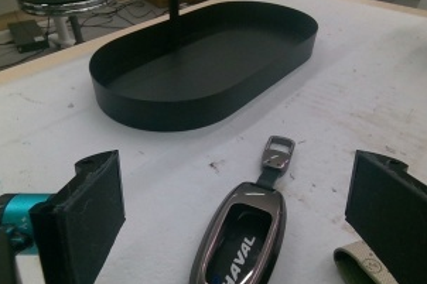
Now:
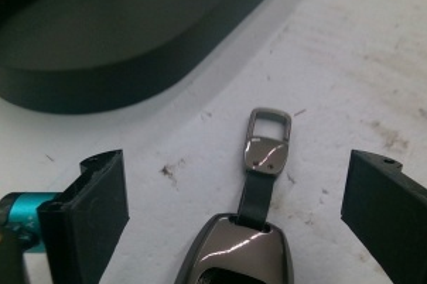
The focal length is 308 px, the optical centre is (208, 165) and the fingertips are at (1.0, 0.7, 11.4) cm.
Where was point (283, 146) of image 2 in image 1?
[287, 156]
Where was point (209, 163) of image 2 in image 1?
[240, 163]
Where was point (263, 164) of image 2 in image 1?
[274, 163]
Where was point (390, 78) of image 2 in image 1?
[368, 127]
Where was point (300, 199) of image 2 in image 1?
[296, 188]
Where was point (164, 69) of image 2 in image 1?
[216, 109]
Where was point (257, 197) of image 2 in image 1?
[268, 177]
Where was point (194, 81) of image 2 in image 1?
[233, 119]
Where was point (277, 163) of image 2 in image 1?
[283, 164]
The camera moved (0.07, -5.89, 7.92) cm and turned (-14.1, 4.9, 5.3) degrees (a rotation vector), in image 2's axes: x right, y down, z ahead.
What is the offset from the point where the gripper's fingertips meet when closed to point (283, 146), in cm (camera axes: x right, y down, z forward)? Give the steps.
Same point in image 1: (287, 156)
Lens distortion: small
Corrected for the turn = (287, 156) rotated by (14.1, -4.9, -5.3) degrees = (257, 73)
Disparity in y = 73 - 146 = -73 px
Pixels from centre = 73 - 165 = -92 px
Depth = (focal length * move down - pixels from centre * move ahead) / disparity = (308 * (-5.89) - (-92) * 7.92) / (-73) = (-1814.12 - (-728.64)) / (-73) = -1085.48 / (-73) = 14.9 cm
Right of the camera = (x - centre x) * depth / focal length = (283 - 208) * 14.9 / 308 = 3.6 cm
Down from the camera = (y - centre y) * depth / focal length = (146 - 165) * 14.9 / 308 = -0.9 cm
From the fingertips = (right, down, depth) - fingertips = (3.6, -0.9, 14.9) - (1.0, 0.7, 11.4) = (2.6, -1.6, 3.5) cm
Would closing now pinch that exact spot? no
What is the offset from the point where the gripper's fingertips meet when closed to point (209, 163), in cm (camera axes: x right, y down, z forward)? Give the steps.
Same point in image 1: (240, 163)
Lens distortion: small
Corrected for the turn = (240, 163) rotated by (14.1, -4.9, -5.3) degrees = (210, 84)
Disparity in y = 84 - 163 = -79 px
Pixels from centre = 84 - 165 = -81 px
Depth = (focal length * move down - pixels from centre * move ahead) / disparity = (308 * (-5.89) - (-81) * 7.92) / (-79) = (-1814.12 - (-641.52)) / (-79) = -1172.6 / (-79) = 14.8 cm
Right of the camera = (x - centre x) * depth / focal length = (209 - 208) * 14.8 / 308 = 0.0 cm
Down from the camera = (y - centre y) * depth / focal length = (163 - 165) * 14.8 / 308 = -0.1 cm
From the fingertips = (right, down, depth) - fingertips = (0.0, -0.1, 14.8) - (1.0, 0.7, 11.4) = (-1.0, -0.8, 3.4) cm
Would closing now pinch that exact spot? no
